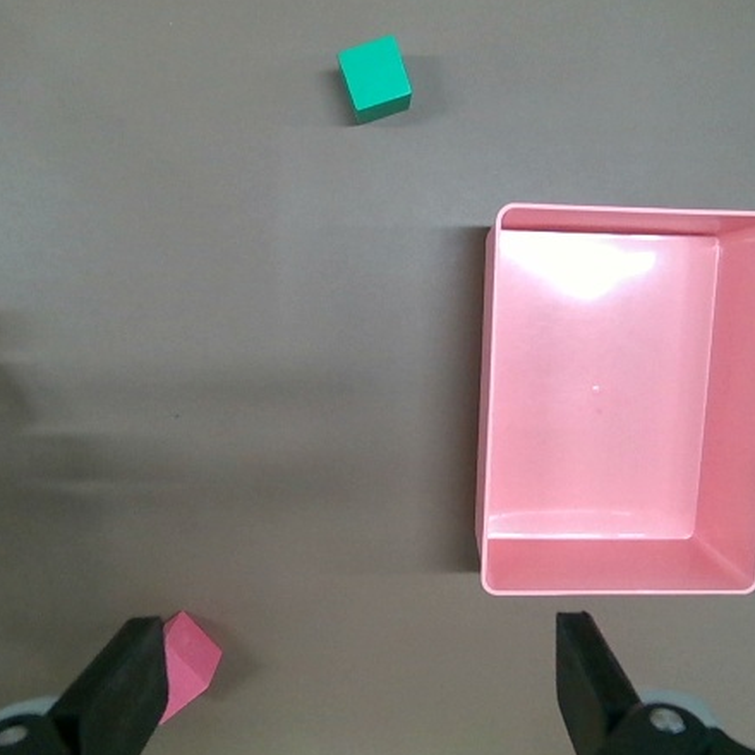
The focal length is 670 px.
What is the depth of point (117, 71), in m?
0.577
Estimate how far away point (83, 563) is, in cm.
64.3
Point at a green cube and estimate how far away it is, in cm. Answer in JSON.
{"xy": [374, 76], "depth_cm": 54.1}
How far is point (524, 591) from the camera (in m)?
0.557
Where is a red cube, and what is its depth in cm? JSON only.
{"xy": [191, 659], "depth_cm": 61.1}
